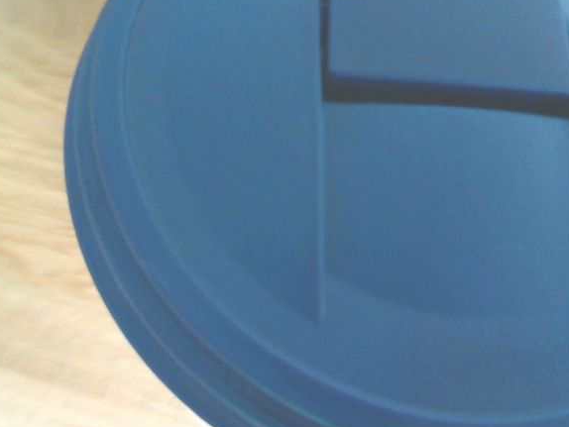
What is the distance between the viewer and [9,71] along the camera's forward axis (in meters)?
0.388

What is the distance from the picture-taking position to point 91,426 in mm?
368

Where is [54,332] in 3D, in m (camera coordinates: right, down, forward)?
(-0.142, 0.073, 0.372)

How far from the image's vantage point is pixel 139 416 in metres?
0.373

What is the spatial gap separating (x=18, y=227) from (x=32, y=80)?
0.096 metres

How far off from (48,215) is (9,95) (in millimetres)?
82

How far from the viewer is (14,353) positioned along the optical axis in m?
0.367

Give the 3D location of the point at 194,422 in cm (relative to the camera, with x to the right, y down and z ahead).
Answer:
(-5.6, 13.1, 37.9)

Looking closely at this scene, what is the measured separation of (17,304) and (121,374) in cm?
7.7

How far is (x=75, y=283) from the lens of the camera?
378 mm

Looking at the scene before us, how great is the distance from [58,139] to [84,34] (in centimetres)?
7.4

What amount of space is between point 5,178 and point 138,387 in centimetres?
15.6

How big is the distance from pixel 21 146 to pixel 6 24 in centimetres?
8.2

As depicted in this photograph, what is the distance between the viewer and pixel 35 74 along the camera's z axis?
0.391 metres

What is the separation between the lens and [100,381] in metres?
0.373

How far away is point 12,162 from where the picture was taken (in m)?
0.381

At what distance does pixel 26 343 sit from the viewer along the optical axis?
0.368 metres

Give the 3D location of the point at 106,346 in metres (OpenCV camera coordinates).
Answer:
(-0.111, 0.083, 0.376)
